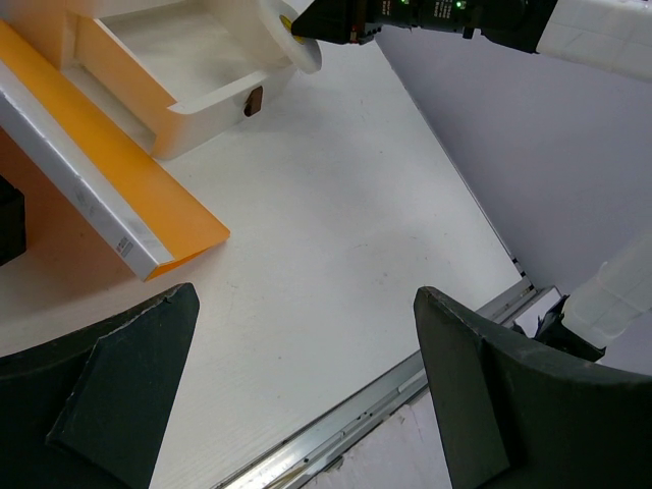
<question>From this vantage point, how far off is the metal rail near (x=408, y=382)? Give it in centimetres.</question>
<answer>48.8 cm or so.</answer>
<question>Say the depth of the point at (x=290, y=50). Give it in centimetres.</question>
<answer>Estimated at 49.0 cm.</answer>
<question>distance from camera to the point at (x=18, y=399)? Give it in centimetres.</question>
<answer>The depth is 6.5 cm.</answer>
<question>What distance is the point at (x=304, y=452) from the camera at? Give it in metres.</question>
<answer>Its depth is about 0.381 m.</answer>
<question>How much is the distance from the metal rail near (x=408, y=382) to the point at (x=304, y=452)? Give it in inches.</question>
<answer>Roughly 6.5 in in a straight line.</answer>
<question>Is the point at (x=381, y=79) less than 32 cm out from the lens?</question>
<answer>no</answer>
